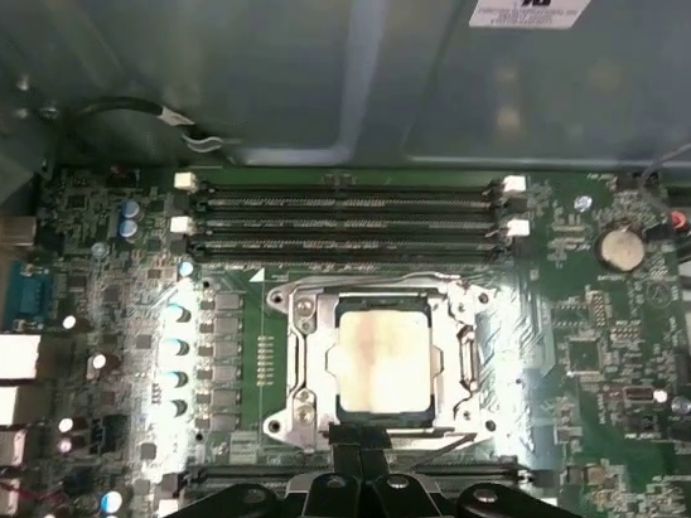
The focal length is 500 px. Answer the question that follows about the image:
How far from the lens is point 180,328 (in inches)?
8.81

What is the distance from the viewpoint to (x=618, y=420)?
0.748 ft

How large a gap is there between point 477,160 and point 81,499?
0.234 meters

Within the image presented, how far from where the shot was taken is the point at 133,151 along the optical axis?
0.727 feet

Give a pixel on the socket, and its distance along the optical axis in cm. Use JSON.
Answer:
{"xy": [305, 351], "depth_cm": 22.0}

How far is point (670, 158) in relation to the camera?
242 millimetres

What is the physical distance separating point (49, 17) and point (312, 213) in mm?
129

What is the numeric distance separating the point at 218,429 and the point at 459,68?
0.171m

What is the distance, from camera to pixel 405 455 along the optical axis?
0.218 meters

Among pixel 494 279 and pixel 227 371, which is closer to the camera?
pixel 227 371

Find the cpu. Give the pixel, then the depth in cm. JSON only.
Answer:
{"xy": [383, 358], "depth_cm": 21.9}

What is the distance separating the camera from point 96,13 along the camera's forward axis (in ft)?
0.463

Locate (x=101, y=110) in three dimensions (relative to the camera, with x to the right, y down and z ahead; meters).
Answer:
(-0.090, -0.055, 0.180)

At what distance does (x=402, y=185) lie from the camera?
24.2 cm

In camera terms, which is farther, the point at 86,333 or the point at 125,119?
the point at 86,333

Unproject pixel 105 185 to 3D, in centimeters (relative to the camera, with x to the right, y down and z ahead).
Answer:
(-11.6, -3.5, 23.6)

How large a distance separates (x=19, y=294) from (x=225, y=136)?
0.114 metres

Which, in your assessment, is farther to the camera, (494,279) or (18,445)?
(494,279)

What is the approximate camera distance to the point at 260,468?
0.213 metres
